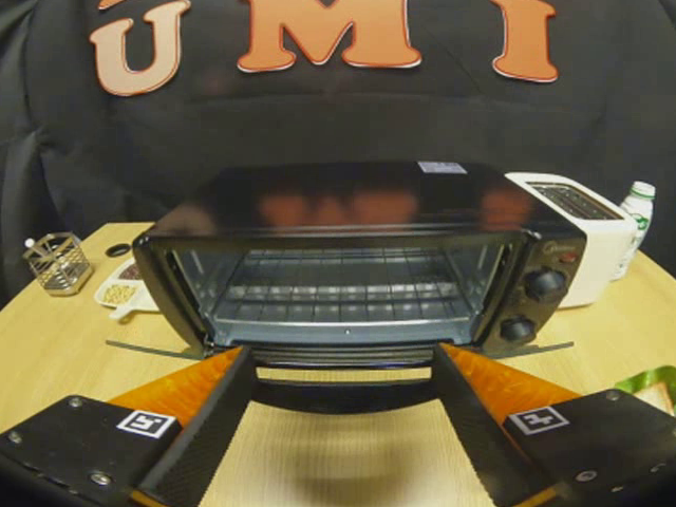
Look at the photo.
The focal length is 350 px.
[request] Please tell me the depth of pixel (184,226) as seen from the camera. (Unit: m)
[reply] 0.267 m
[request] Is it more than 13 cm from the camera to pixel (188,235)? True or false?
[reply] true
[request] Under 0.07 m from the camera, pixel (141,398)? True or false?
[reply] false
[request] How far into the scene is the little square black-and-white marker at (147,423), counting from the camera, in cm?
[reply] 7.5 cm
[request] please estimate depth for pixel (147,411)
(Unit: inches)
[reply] 3.5 in
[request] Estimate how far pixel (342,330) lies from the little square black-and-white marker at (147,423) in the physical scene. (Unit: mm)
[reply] 298 mm
